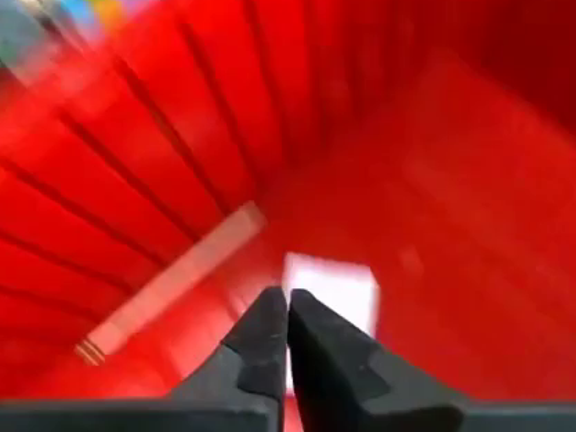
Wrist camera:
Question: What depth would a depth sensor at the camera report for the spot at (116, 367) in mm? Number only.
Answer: 328

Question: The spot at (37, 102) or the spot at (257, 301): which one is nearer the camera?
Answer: spot at (257, 301)

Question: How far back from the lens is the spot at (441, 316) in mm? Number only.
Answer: 314

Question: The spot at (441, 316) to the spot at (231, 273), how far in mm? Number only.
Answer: 153

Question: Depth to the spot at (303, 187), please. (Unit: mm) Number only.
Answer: 359

